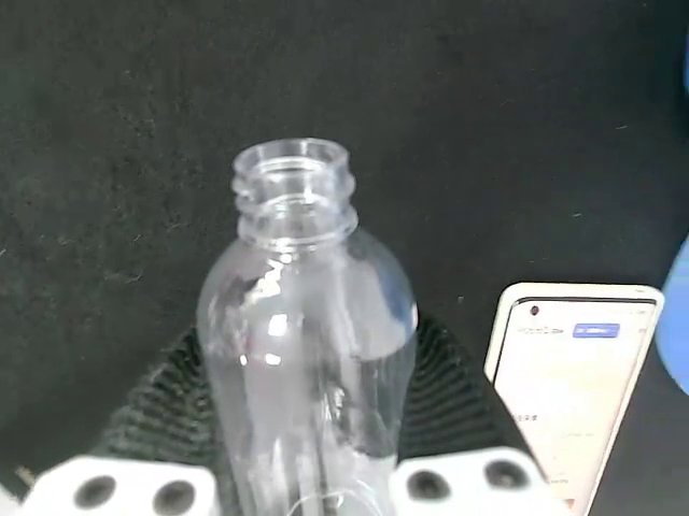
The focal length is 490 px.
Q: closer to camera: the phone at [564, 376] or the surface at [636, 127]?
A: the surface at [636, 127]
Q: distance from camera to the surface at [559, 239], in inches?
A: 8.1 in
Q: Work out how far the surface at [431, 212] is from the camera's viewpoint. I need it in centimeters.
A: 19.6 cm
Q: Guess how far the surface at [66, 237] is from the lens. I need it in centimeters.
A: 18.2 cm
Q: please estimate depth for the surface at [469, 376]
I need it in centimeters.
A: 10.0 cm
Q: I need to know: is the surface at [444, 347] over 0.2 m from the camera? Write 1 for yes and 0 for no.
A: 0
